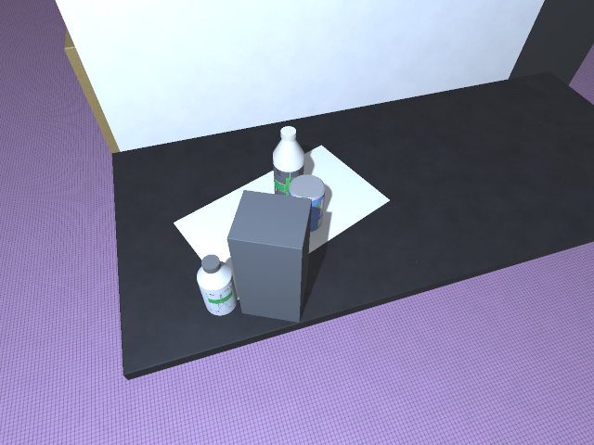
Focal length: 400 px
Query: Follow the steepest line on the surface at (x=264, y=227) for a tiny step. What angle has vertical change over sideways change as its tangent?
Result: Roughly 0 deg.
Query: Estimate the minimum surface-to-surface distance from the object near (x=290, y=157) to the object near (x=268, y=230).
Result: Roughly 6.7 inches.
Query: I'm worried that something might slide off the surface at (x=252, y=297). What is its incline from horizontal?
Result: Roughly 90 deg.
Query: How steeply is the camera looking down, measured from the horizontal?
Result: Roughly 51 deg.
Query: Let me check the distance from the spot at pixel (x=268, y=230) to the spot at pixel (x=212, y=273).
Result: Roughly 5.8 inches.
